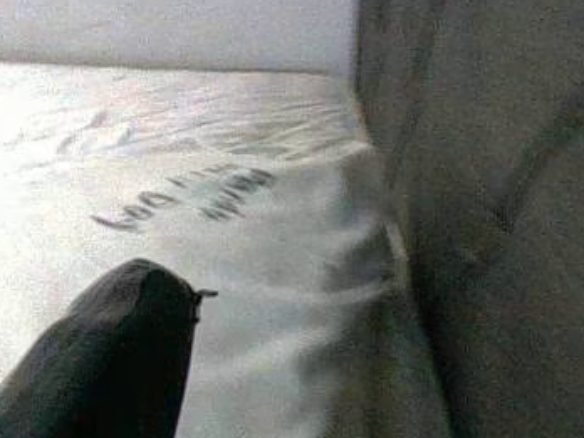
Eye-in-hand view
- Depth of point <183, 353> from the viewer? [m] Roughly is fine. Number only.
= 0.10
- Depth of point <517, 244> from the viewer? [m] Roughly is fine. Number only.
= 0.36
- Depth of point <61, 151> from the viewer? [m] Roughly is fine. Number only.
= 0.97
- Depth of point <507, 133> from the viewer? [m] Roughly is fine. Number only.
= 0.38
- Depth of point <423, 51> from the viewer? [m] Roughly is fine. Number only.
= 0.65
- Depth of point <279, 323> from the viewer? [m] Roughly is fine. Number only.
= 0.36
